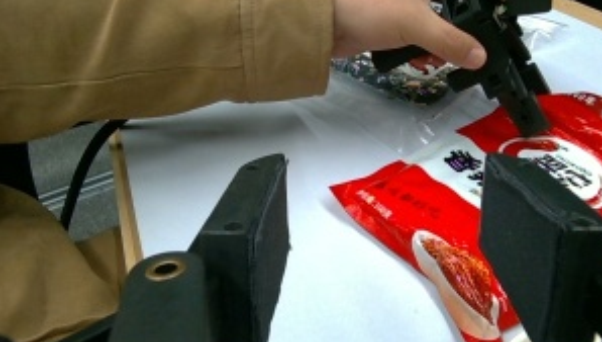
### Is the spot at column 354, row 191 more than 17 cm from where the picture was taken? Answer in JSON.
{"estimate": true}

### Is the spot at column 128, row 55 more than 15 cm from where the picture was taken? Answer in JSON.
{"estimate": true}

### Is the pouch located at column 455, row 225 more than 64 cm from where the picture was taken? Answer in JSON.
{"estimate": false}

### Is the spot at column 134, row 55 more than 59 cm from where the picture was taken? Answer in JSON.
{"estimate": false}

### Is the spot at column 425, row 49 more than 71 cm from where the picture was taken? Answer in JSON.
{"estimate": false}

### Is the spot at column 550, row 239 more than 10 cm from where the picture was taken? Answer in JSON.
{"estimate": false}

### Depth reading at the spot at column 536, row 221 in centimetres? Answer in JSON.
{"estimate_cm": 7.5}

